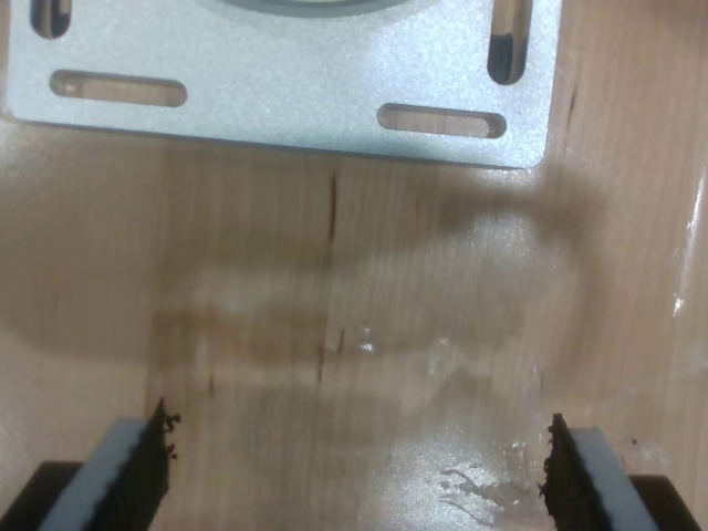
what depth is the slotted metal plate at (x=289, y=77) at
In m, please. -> roughly 0.148 metres
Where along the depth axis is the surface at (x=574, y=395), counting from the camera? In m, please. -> roughly 0.171 metres
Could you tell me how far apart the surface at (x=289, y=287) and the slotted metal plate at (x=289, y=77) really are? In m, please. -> roughly 0.049 metres
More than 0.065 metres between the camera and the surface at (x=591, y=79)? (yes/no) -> yes
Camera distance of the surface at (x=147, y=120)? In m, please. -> roughly 0.148 metres
